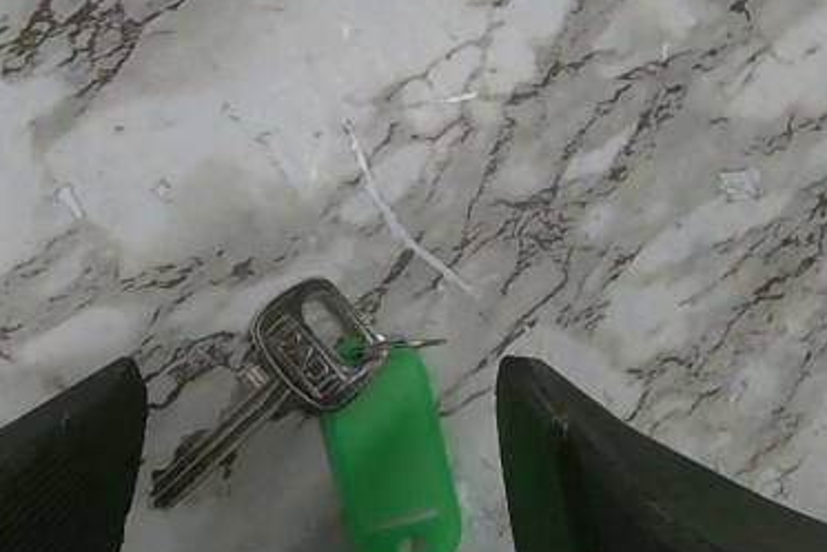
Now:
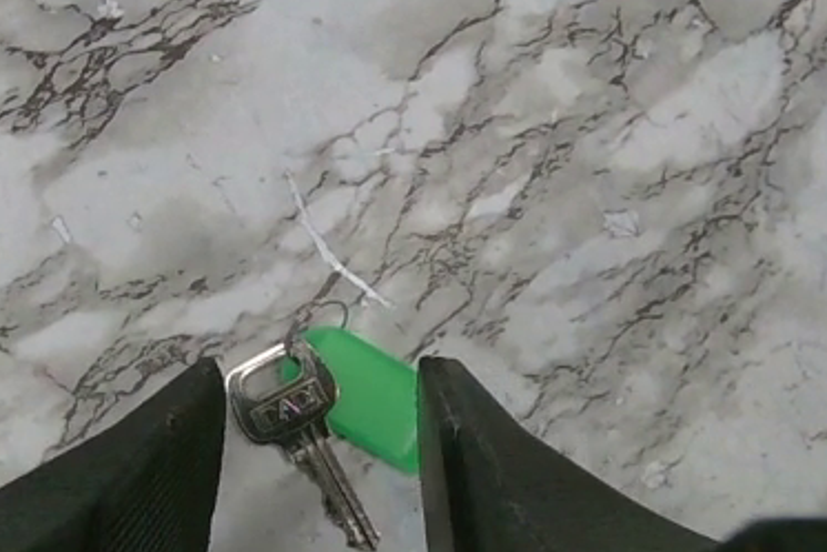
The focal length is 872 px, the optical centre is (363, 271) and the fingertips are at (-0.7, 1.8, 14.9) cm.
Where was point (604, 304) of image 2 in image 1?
[718, 283]
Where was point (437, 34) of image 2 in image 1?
out of view
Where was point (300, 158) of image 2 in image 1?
[363, 106]
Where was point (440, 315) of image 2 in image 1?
[530, 301]
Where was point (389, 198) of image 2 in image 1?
[470, 156]
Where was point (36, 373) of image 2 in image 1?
[47, 384]
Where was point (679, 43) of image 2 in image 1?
out of view
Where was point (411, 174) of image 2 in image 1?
[496, 125]
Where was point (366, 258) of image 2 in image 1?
[444, 232]
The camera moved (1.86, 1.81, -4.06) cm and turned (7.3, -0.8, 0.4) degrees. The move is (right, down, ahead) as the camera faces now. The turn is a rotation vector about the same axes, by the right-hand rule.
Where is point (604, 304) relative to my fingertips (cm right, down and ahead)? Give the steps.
Same point in image 1: (718, 283)
Lens distortion: small
Corrected for the turn = (718, 283) rotated by (-7.3, 0.8, -0.4) degrees = (736, 393)
Parallax in x = 736 − 604 = 132 px
Pixels from centre = 736 − 363 = 373 px
Depth = (focal length × move right − pixels from centre × move ahead) / parallax = (872 × 1.86 − 373 × (-4.06)) / 132 = (1621.92 − (-1514.38)) / 132 = 3136.3 / 132 = 23.8 cm
Right of the camera = (x − centre x) × depth / focal length = (604 − 363) × 23.8 / 872 = 6.6 cm
Down from the camera = (y − centre y) × depth / focal length = (304 − 271) × 23.8 / 872 = 0.9 cm
Offset = (right, down, depth) − fingertips = (6.6, 0.9, 23.8) − (-0.7, 1.8, 14.9) = (7.3, -0.9, 8.9) cm
Would closing now pinch that exact spot? no
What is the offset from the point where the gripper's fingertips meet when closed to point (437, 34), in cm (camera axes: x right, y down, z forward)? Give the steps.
Same point in image 1: out of view, so can't triangulate
Depth by eye ≈ 24.1 cm
Right of the camera = (x − centre x) × depth / focal length = (437 − 363) × 24.1 / 872 = 2.0 cm
Down from the camera = (y − centre y) × depth / focal length = (34 − 271) × 24.1 / 872 = -6.6 cm
Offset = (right, down, depth) − fingertips = (2.0, -6.6, 24.1) − (-0.7, 1.8, 14.9) = (2.7, -8.4, 9.2) cm
Would closing now pinch that exact spot? no
